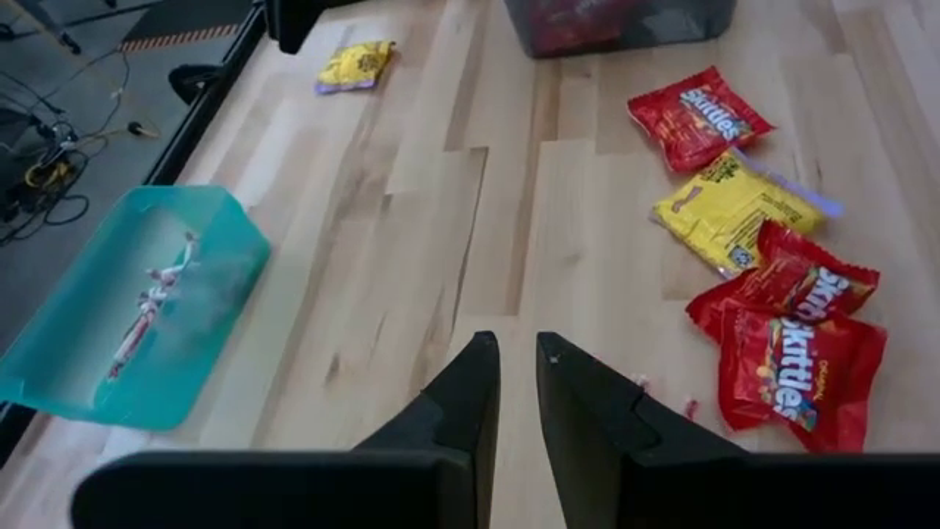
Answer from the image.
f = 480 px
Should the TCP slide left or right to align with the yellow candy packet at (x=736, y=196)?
right
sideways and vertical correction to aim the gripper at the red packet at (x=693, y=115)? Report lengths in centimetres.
14.8 to the right / 4.3 up
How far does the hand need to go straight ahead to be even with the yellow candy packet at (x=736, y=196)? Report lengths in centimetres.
18.9
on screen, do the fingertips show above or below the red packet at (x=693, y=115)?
below
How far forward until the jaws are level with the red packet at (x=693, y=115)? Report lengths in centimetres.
26.3
